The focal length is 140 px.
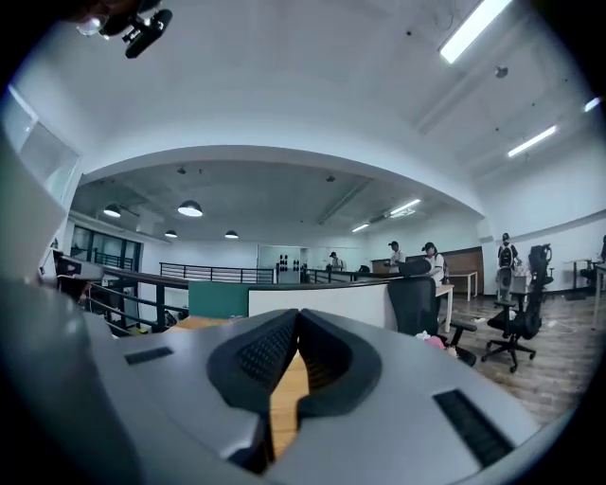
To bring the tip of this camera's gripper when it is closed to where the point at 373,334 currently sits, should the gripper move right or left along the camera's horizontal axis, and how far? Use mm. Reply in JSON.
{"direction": "right", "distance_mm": 46}

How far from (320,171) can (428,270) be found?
9.454ft

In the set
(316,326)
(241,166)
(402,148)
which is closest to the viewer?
(316,326)

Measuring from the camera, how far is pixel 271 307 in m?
0.853

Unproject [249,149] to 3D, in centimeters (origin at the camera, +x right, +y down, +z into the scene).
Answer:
(-48.5, -83.8, 115.3)

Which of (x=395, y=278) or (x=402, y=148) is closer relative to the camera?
(x=395, y=278)

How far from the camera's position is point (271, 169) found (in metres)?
3.002

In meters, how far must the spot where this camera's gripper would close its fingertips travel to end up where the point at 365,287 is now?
1.076

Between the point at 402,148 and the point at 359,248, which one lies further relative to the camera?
the point at 359,248

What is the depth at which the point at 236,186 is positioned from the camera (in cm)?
347.1

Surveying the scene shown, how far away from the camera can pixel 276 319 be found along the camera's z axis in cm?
9.1

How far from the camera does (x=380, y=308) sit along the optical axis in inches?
39.37

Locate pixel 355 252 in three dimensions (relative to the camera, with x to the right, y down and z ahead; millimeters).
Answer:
(2084, 509, 5307)

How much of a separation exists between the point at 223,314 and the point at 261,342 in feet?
3.272

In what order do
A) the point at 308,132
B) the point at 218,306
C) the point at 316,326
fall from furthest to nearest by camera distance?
the point at 308,132 > the point at 218,306 > the point at 316,326

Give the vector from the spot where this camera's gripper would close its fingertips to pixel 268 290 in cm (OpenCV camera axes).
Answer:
(-20.6, 27.4, 76.5)

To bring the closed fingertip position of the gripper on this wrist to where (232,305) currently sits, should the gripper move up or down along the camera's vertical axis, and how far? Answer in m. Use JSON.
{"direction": "down", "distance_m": 0.385}

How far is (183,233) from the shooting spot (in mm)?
4957

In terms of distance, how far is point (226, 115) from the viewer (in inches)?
44.77

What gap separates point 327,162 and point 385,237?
4.896 m

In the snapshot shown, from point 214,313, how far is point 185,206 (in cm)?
263.3

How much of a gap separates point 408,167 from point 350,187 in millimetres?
2172

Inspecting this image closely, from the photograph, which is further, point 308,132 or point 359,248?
point 359,248

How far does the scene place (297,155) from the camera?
4.158 ft

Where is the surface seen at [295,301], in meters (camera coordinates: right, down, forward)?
(-0.038, 0.411, 0.892)

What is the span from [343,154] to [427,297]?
157.2 centimetres

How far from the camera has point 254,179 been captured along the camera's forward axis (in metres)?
3.276
